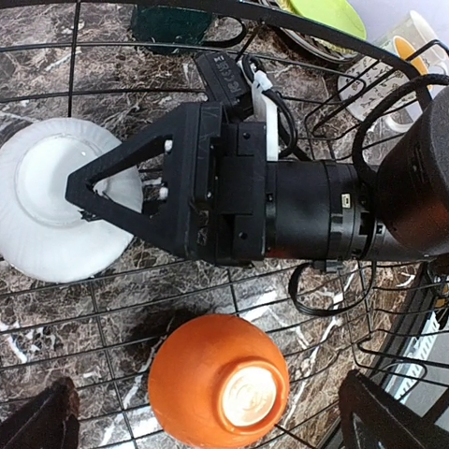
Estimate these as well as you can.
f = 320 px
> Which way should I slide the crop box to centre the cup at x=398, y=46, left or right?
right
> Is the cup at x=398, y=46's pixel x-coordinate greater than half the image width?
yes
